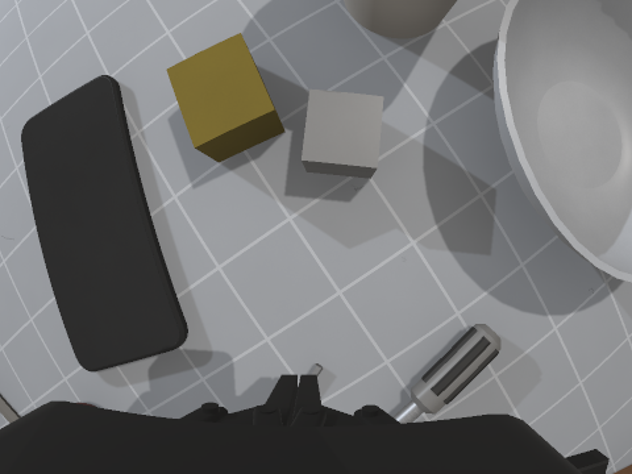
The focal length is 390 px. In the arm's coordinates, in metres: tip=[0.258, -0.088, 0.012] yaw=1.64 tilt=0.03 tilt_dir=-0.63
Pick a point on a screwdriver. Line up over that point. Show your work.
Screwdriver: pixel (452, 373)
Where the gripper would land: (308, 355)
Gap right in the picture ≈ 0.064 m
Gap up in the picture ≈ -0.005 m
Picture right, in the arm's axes = (cos(yaw), sin(yaw)) = (cos(1.64), sin(1.64)) = (-0.069, 0.998)
Picture up, in the arm's axes = (-sin(yaw), cos(yaw)) = (-0.998, -0.069)
Move = gap right × picture right + gap up × picture up = 0.064 × (-0.069, 0.998) + (-0.005) × (-0.998, -0.069) = (0.001, 0.064) m
New position = tip + move = (0.258, -0.088) + (0.001, 0.064) = (0.259, -0.024) m
Distance to move = √(0.001² + 0.064²) = 0.064 m
Already lined up (within 0.02 m)? 0.064 ≥ 0.02, so no
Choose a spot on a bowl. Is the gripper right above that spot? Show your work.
Bowl: pixel (614, 132)
Where the gripper would land: (308, 355)
Gap right in the picture ≈ 0.168 m
Gap up in the picture ≈ 0.111 m
Picture right, in the arm's axes = (cos(yaw), sin(yaw)) = (cos(1.64), sin(1.64)) = (-0.069, 0.998)
Picture up, in the arm's axes = (-sin(yaw), cos(yaw)) = (-0.998, -0.069)
Move = gap right × picture right + gap up × picture up = 0.168 × (-0.069, 0.998) + 0.111 × (-0.998, -0.069) = (-0.122, 0.160) m
New position = tip + move = (0.258, -0.088) + (-0.122, 0.160) = (0.136, 0.072) m
Distance to move = √((-0.122)² + 0.160²) = 0.201 m
Lined up (within 0.02 m)? 0.201 ≥ 0.02, so no
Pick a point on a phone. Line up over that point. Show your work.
Phone: pixel (99, 231)
Where the gripper would land: (308, 355)
Gap right in the picture ≈ -0.103 m
Gap up in the picture ≈ 0.059 m
Picture right, in the arm's axes = (cos(yaw), sin(yaw)) = (cos(1.64), sin(1.64)) = (-0.069, 0.998)
Picture up, in the arm's axes = (-sin(yaw), cos(yaw)) = (-0.998, -0.069)
Move = gap right × picture right + gap up × picture up = -0.103 × (-0.069, 0.998) + 0.059 × (-0.998, -0.069) = (-0.052, -0.107) m
New position = tip + move = (0.258, -0.088) + (-0.052, -0.107) = (0.206, -0.195) m
Distance to move = √((-0.052)² + (-0.107)²) = 0.119 m
Already lined up (within 0.02 m)? 0.119 ≥ 0.02, so no
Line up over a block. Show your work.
Block: pixel (342, 133)
Where the gripper would land: (308, 355)
Gap right in the picture ≈ 0.017 m
Gap up in the picture ≈ 0.095 m
Picture right, in the arm's axes = (cos(yaw), sin(yaw)) = (cos(1.64), sin(1.64)) = (-0.069, 0.998)
Picture up, in the arm's axes = (-sin(yaw), cos(yaw)) = (-0.998, -0.069)
Move = gap right × picture right + gap up × picture up = 0.017 × (-0.069, 0.998) + 0.095 × (-0.998, -0.069) = (-0.096, 0.010) m
New position = tip + move = (0.258, -0.088) + (-0.096, 0.010) = (0.162, -0.078) m
Distance to move = √((-0.096)² + 0.010²) = 0.097 m
Already lined up (within 0.02 m)? 0.097 ≥ 0.02, so no
